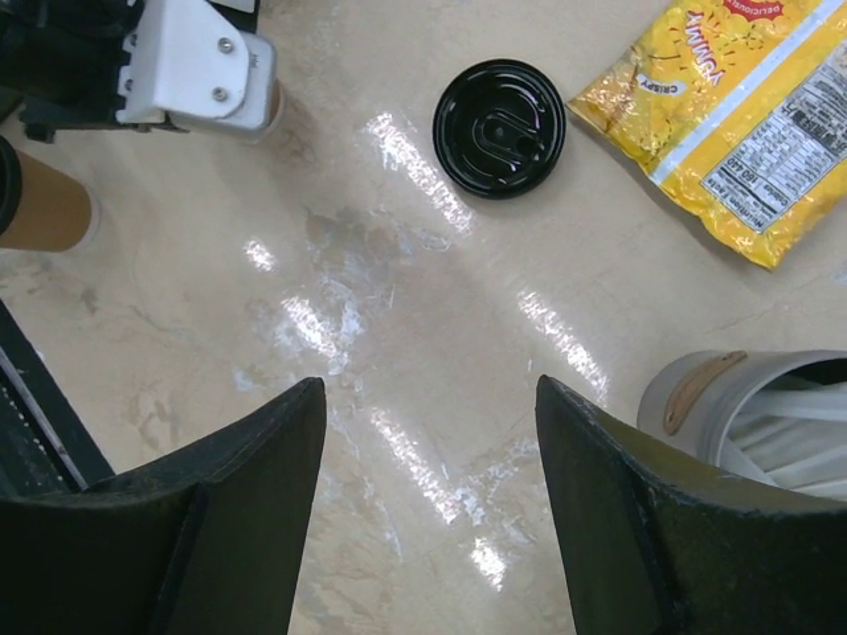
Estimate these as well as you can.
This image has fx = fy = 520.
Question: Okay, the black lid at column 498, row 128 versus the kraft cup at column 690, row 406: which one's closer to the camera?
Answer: kraft cup

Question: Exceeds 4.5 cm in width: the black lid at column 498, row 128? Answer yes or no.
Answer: yes

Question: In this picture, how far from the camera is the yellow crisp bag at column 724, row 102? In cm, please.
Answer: 33.4

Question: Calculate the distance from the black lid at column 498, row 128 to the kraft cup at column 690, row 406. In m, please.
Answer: 0.225

